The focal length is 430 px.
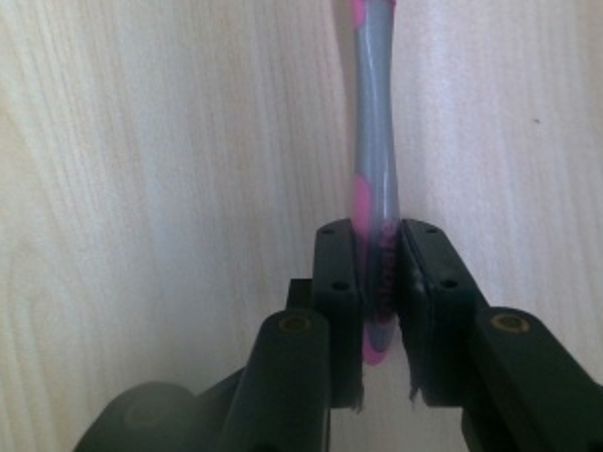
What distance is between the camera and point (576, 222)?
10.5cm

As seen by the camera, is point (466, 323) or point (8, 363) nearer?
point (466, 323)

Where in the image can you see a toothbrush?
(375, 172)

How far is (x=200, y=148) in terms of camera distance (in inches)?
4.52

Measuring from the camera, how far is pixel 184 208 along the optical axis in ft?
0.386

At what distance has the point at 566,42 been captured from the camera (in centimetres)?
9.9

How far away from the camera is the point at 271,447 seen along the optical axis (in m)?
0.047

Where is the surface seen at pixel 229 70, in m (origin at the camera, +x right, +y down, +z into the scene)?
(-0.018, -0.039, 0.111)

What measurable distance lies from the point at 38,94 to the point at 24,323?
0.063m

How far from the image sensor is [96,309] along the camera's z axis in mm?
125

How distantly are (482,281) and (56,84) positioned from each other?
4.82 inches

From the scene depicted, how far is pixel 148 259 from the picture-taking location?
121mm

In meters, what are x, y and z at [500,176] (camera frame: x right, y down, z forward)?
(0.050, -0.013, 0.106)

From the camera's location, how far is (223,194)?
116 mm

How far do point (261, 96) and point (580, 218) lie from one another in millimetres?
87

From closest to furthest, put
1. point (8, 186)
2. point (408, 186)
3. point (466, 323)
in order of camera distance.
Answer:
1. point (466, 323)
2. point (408, 186)
3. point (8, 186)

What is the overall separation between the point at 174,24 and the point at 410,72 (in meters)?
0.061
